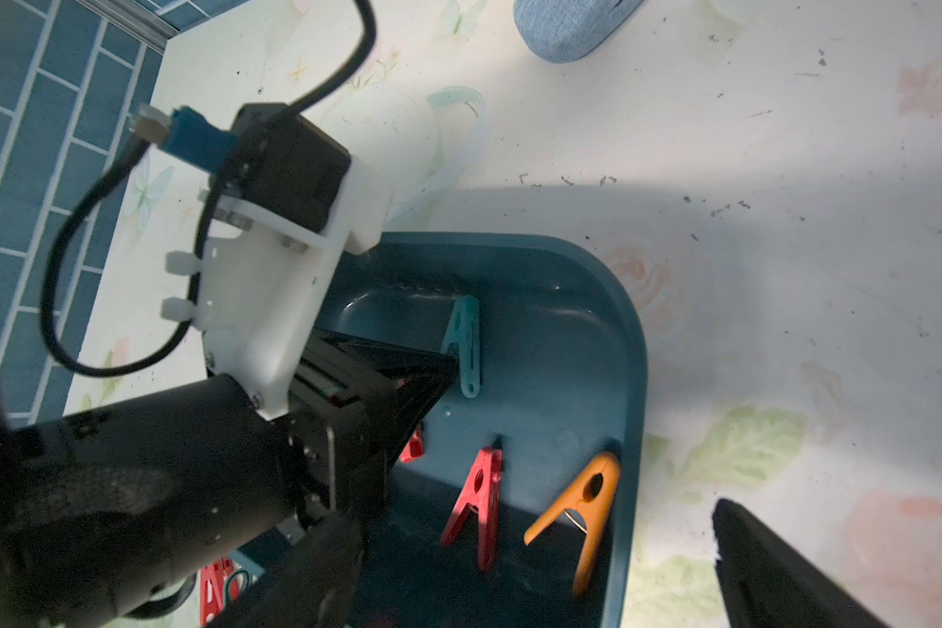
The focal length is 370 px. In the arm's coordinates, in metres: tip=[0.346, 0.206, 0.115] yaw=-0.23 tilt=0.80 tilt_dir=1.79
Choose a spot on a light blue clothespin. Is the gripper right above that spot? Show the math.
Light blue clothespin: at (465, 347)
Where the gripper would land: (605, 471)
Error right in the image ≈ -0.082 m
Error up in the image ≈ 0.059 m
Image right, in the arm's axes = (cos(yaw), sin(yaw)) = (cos(-0.23), sin(-0.23)) = (0.974, -0.228)
Image up, in the arm's axes = (-sin(yaw), cos(yaw)) = (0.228, 0.974)
Move = error right × image right + error up × image up = -0.082 × (0.974, -0.228) + 0.059 × (0.228, 0.974) = (-0.066, 0.076) m
New position = tip + move = (0.346, 0.206) + (-0.066, 0.076) = (0.280, 0.282) m
Length of the move = √((-0.066)² + 0.076²) = 0.101 m
Lined up (within 0.02 m)? 0.101 ≥ 0.02, so no
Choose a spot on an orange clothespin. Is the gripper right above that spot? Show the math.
Orange clothespin: at (586, 494)
Where the gripper would land: (605, 471)
Error right in the image ≈ -0.011 m
Error up in the image ≈ -0.011 m
Image right, in the arm's axes = (cos(yaw), sin(yaw)) = (cos(-0.23), sin(-0.23)) = (0.974, -0.228)
Image up, in the arm's axes = (-sin(yaw), cos(yaw)) = (0.228, 0.974)
Move = error right × image right + error up × image up = -0.011 × (0.974, -0.228) + (-0.011) × (0.228, 0.974) = (-0.013, -0.008) m
New position = tip + move = (0.346, 0.206) + (-0.013, -0.008) = (0.333, 0.198) m
Length of the move = √((-0.013)² + (-0.008)²) = 0.015 m
Lined up (within 0.02 m)? 0.015 < 0.02, so yes
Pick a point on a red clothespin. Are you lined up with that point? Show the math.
Red clothespin: at (480, 500)
Where the gripper would land: (605, 471)
Error right in the image ≈ -0.068 m
Error up in the image ≈ -0.019 m
Image right, in the arm's axes = (cos(yaw), sin(yaw)) = (cos(-0.23), sin(-0.23)) = (0.974, -0.228)
Image up, in the arm's axes = (-sin(yaw), cos(yaw)) = (0.228, 0.974)
Move = error right × image right + error up × image up = -0.068 × (0.974, -0.228) + (-0.019) × (0.228, 0.974) = (-0.071, -0.003) m
New position = tip + move = (0.346, 0.206) + (-0.071, -0.003) = (0.275, 0.203) m
Length of the move = √((-0.071)² + (-0.003)²) = 0.071 m
Lined up (within 0.02 m)? 0.071 ≥ 0.02, so no
